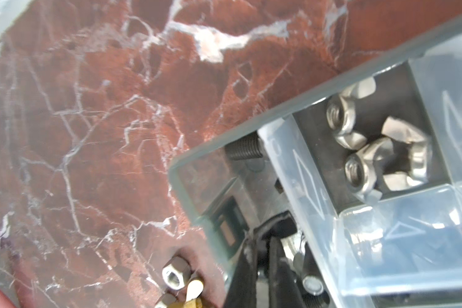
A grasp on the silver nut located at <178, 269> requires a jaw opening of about 1.0 inches.
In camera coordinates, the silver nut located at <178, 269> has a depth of 7.6 inches.
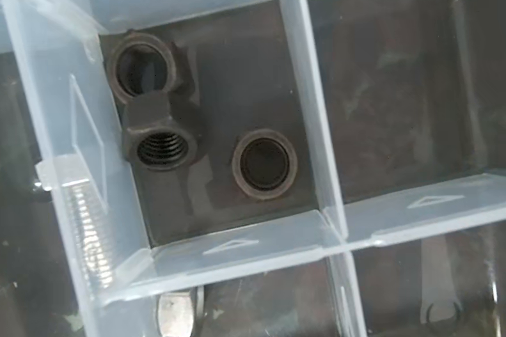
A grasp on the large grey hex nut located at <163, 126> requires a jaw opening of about 1.0 inches.
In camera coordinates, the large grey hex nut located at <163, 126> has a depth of 5.2 inches.
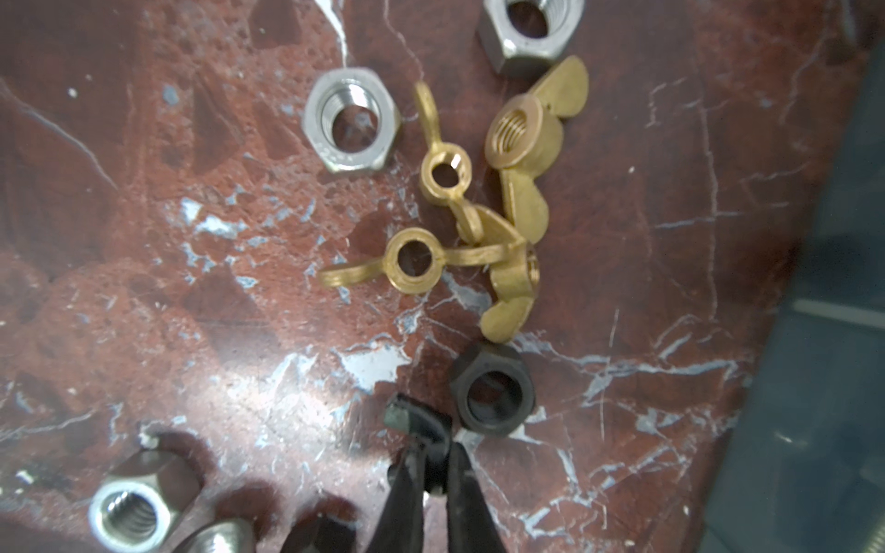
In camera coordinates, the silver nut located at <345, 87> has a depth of 3.2 inches.
